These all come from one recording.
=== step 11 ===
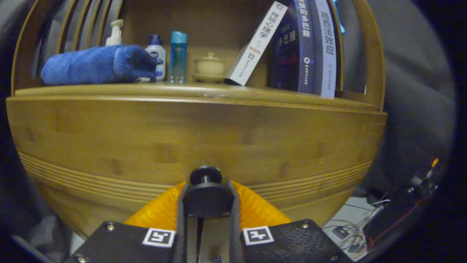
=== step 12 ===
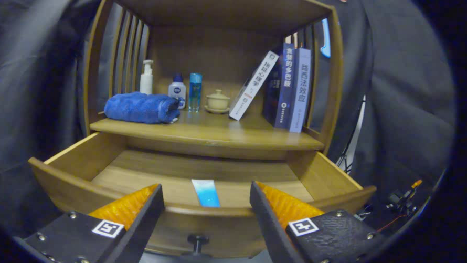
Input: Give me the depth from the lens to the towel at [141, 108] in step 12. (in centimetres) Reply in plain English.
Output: Depth: 32.7 centimetres.
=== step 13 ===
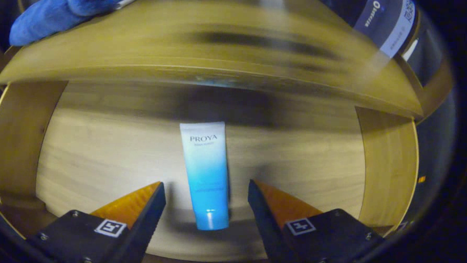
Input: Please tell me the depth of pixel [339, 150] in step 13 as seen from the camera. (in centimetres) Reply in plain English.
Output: 21.6 centimetres, roughly.
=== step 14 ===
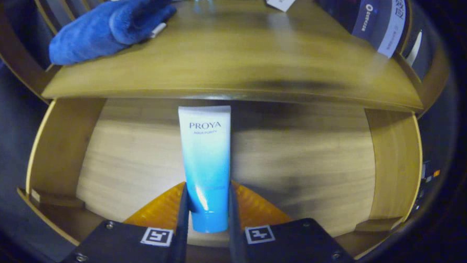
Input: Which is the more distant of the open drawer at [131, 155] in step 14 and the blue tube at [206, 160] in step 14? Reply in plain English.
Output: It's the open drawer.
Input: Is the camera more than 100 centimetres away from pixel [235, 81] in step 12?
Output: No
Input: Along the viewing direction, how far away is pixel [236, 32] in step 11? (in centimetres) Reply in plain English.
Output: Maybe 43.7 centimetres.
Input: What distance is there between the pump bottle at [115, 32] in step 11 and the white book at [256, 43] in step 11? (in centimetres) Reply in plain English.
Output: Just about 33.2 centimetres.
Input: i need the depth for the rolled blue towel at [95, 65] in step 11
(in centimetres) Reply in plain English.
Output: It's roughly 14.1 centimetres from the lens.
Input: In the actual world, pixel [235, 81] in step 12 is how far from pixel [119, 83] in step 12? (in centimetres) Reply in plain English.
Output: ~41.0 centimetres
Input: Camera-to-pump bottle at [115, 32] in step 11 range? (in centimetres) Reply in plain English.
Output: 26.8 centimetres, roughly.
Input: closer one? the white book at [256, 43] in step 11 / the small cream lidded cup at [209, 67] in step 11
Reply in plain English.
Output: The white book is in front.
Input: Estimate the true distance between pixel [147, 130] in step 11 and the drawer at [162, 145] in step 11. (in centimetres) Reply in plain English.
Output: Roughly 1.8 centimetres in a straight line.
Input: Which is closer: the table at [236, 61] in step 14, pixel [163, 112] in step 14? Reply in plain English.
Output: Should be the table at [236, 61] in step 14.
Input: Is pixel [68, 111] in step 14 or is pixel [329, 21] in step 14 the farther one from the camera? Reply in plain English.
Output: I'd go with pixel [329, 21] in step 14.
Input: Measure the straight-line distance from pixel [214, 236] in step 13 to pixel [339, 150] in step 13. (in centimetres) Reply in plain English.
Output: Estimated: 20.9 centimetres.
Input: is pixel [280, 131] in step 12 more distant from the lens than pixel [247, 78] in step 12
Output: No
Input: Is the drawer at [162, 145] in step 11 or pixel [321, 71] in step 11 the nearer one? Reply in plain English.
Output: The drawer at [162, 145] in step 11 is closest.
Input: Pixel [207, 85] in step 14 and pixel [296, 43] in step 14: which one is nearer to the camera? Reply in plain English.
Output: Looks like pixel [207, 85] in step 14.
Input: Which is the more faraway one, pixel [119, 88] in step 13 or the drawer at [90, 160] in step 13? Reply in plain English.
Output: I think pixel [119, 88] in step 13.
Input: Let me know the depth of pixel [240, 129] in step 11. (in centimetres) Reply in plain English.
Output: Maybe 13.9 centimetres.
